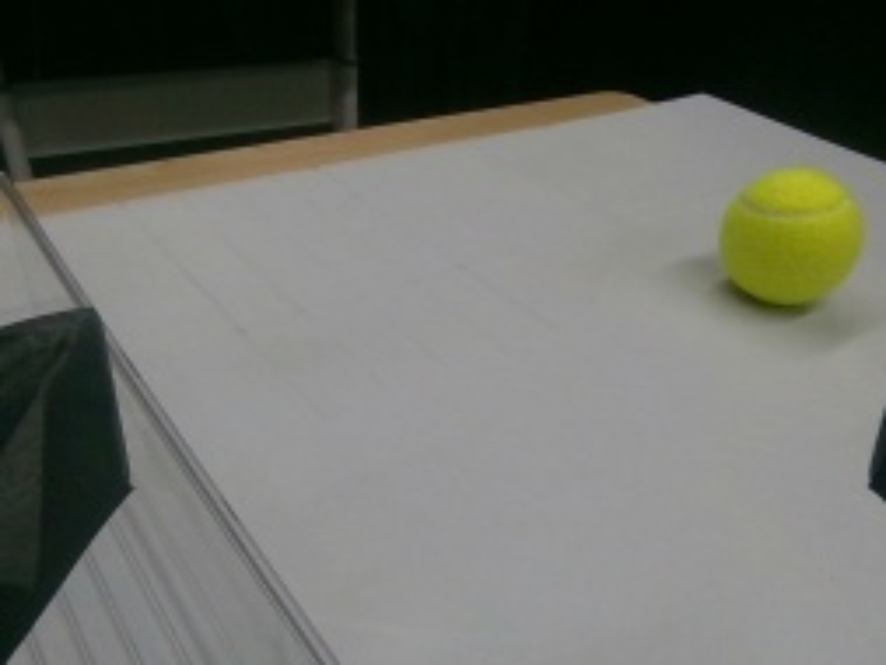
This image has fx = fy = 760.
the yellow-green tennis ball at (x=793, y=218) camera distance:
348 mm
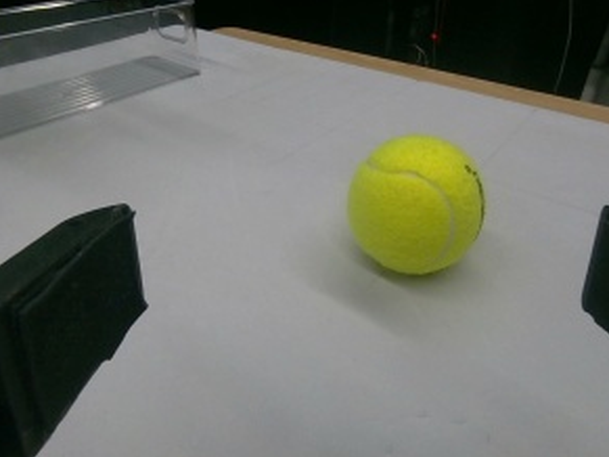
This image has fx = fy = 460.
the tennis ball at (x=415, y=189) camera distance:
191 mm
